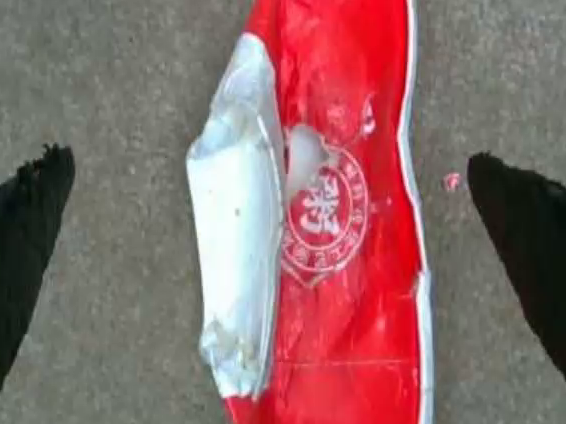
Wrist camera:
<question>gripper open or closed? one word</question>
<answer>Open</answer>
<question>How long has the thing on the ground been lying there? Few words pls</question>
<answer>Can't tell from a photo</answer>
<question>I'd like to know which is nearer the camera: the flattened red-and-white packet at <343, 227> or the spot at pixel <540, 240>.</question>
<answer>The spot at pixel <540, 240>.</answer>
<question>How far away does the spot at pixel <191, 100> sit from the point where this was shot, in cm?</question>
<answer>Approx. 21.4 centimeters.</answer>
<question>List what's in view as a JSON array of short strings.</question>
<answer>["crumpled red and white packet", "small red scrap", "two black gripper fingers", "grey ground"]</answer>
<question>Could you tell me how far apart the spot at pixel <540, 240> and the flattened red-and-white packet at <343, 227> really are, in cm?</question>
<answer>Approx. 9.5 centimeters.</answer>
